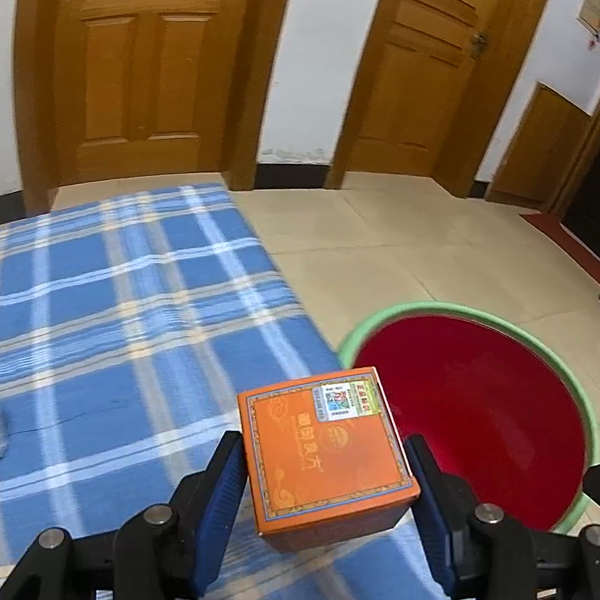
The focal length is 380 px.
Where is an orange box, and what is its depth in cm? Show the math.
Pixel: (328, 454)
Endpoints: (248, 474), (402, 444)
Apparent span = √((402 − 248)² + (474 − 444)²) = 157 px
Physical span ≈ 4.3 cm
Depth = focal length × physical span / apparent span = 380 × 4.3 / 157 = 10.4 cm
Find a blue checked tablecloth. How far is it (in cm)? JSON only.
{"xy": [86, 305], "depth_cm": 22.7}
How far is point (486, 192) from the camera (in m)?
2.162
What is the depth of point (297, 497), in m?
0.092
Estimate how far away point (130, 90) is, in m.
1.138
